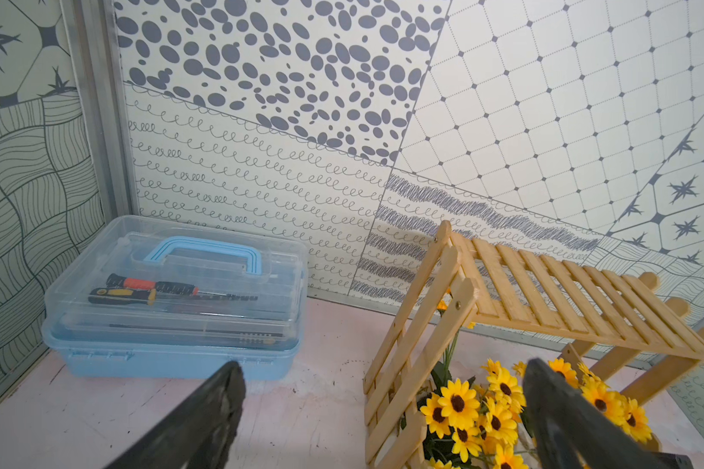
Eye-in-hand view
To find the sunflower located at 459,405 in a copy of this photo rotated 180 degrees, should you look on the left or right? Left.
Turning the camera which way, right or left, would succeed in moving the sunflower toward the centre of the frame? Right.
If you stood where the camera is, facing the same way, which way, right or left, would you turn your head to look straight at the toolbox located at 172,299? Left.
